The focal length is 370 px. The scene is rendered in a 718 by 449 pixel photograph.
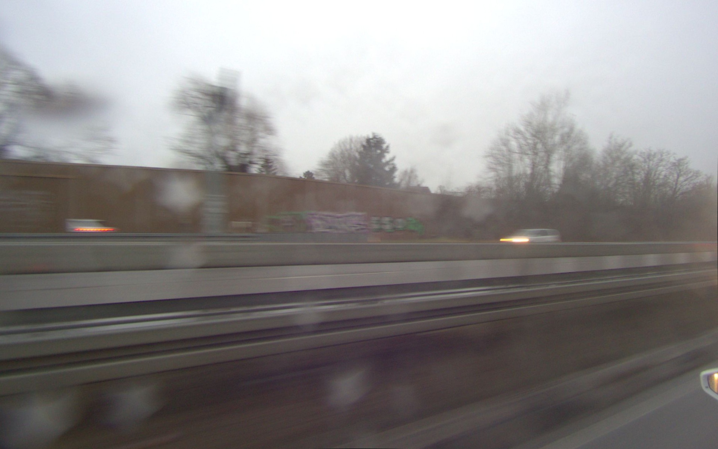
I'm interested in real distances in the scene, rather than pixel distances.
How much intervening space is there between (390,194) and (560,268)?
29794mm

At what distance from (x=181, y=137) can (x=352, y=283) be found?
101 ft

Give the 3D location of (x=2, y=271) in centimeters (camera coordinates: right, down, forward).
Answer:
(-215, 25, 220)

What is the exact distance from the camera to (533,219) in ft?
135

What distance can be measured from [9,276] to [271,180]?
26.8 meters

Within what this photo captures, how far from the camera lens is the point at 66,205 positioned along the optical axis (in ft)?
49.6

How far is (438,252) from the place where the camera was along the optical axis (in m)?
3.89

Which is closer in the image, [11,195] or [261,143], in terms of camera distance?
[11,195]

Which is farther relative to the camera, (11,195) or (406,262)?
(11,195)

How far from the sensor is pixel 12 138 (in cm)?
3012

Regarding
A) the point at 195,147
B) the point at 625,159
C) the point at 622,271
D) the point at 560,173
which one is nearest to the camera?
the point at 622,271

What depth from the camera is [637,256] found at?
20.9 feet

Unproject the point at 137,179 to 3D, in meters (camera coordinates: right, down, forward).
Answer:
(-15.69, -3.21, 25.73)

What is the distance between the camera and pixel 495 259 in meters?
4.50

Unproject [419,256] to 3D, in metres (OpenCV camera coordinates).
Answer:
(0.59, 0.29, 3.78)

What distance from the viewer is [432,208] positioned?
38.9 meters

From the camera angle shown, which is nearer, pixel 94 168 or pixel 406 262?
pixel 406 262

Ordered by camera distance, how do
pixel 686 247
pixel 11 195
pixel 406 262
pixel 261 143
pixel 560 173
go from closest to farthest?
pixel 406 262, pixel 686 247, pixel 11 195, pixel 261 143, pixel 560 173

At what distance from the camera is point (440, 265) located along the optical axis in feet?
13.4

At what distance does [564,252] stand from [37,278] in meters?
5.53

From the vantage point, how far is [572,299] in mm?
4760

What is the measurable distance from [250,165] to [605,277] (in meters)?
28.8

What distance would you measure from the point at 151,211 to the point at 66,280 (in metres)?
27.0
